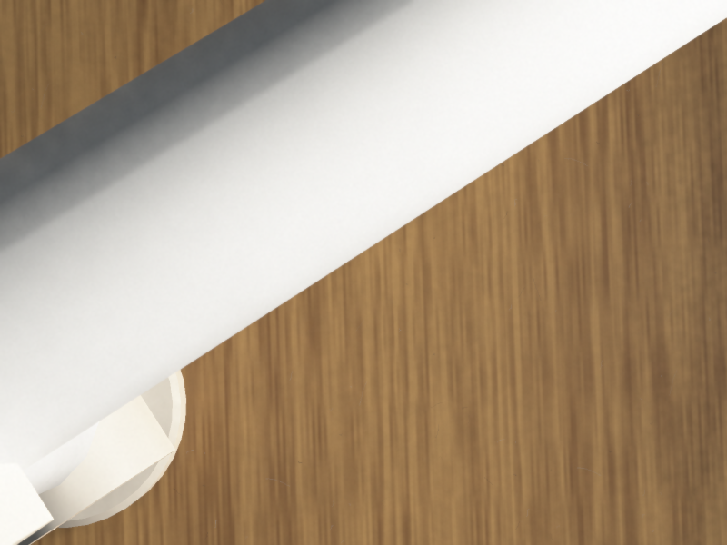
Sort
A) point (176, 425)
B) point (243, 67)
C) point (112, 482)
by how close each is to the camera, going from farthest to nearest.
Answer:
1. point (176, 425)
2. point (112, 482)
3. point (243, 67)

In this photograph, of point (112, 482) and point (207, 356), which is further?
point (207, 356)

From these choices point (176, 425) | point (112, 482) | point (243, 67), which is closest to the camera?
point (243, 67)

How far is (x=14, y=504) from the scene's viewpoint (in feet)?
1.335

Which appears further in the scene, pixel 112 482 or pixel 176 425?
pixel 176 425

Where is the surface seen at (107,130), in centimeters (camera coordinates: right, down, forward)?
(-6.9, -3.8, 41.6)

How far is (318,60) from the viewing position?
0.419 m

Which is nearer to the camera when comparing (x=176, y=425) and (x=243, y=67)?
(x=243, y=67)

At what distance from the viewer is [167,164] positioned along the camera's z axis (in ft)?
1.342

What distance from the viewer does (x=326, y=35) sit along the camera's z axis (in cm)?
42.3

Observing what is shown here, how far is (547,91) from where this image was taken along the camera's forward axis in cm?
44.3

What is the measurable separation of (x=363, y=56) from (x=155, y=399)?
0.469 meters

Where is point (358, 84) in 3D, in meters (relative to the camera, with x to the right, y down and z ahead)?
(-0.001, -0.051, 0.420)

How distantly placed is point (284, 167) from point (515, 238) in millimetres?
494

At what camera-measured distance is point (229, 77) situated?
1.377 feet

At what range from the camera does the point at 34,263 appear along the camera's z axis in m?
0.400

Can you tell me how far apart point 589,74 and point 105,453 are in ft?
1.249

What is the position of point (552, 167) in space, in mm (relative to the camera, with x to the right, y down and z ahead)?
(110, -61, 898)

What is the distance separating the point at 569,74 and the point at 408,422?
0.472 meters

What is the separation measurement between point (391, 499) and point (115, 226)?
51.2cm

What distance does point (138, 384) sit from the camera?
428 millimetres

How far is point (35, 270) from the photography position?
40.0 cm

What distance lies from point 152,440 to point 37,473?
0.522 ft
